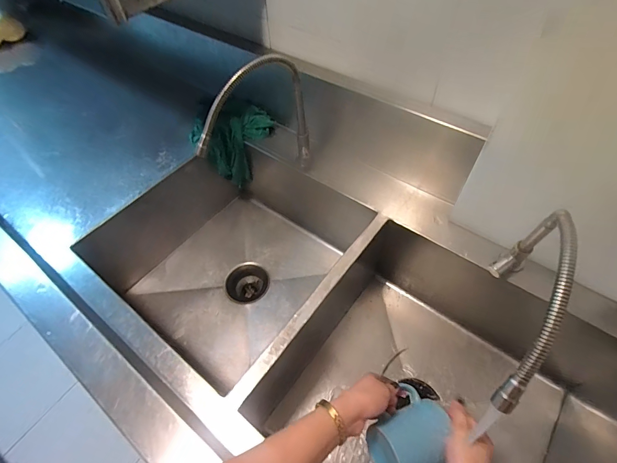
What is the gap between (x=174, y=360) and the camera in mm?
547

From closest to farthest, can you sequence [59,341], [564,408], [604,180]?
[604,180]
[59,341]
[564,408]

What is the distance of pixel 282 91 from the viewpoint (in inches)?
34.75

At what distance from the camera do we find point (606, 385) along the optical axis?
0.597 m

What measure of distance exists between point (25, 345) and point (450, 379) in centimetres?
164.4

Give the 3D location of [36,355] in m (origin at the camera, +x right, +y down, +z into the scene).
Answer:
(-1.100, 0.504, 1.400)

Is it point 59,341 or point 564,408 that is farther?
point 564,408

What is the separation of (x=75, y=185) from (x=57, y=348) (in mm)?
398

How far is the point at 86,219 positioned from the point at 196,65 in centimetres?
51.8

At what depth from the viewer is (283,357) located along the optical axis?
666 millimetres

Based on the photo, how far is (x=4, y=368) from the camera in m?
1.388

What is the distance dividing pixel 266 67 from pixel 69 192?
53.8cm

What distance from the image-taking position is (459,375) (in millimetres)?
733

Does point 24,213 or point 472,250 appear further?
point 24,213

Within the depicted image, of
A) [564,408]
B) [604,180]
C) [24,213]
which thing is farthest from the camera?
[24,213]

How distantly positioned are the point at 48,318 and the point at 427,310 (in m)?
0.760

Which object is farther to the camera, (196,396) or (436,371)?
(436,371)

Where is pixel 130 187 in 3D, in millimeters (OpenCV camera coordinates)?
(-399, -98, 773)

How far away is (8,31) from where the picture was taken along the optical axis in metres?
1.100

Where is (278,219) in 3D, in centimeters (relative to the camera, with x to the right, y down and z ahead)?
(-8.9, -3.5, 101.5)

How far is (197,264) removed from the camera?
2.956 ft

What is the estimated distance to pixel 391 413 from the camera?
0.474 m

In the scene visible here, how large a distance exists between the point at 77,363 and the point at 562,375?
892 millimetres
